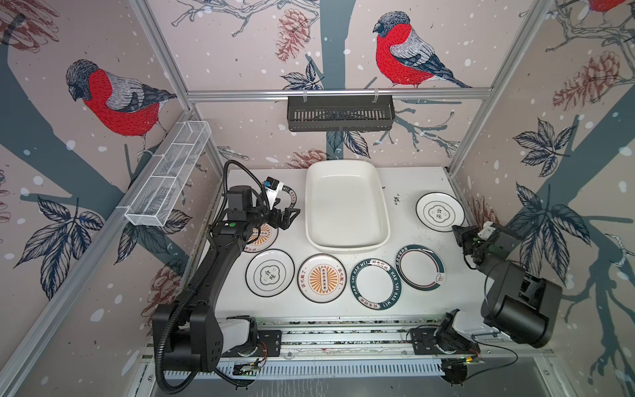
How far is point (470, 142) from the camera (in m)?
1.113
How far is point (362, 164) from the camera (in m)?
1.150
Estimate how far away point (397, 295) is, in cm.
83.0
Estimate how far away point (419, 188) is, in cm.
115.8
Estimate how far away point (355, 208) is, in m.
1.067
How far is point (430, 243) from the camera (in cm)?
97.2
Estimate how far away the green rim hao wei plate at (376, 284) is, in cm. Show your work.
Edge pixels: (376, 258), (376, 310)
Actual size ≈ 17.8 cm
Apparent size = 310 - 258 = 52 px
Focal length ≈ 240 px
Depth = focal length × actual size / apparent size = 240 × 17.8 / 52 = 82.2 cm
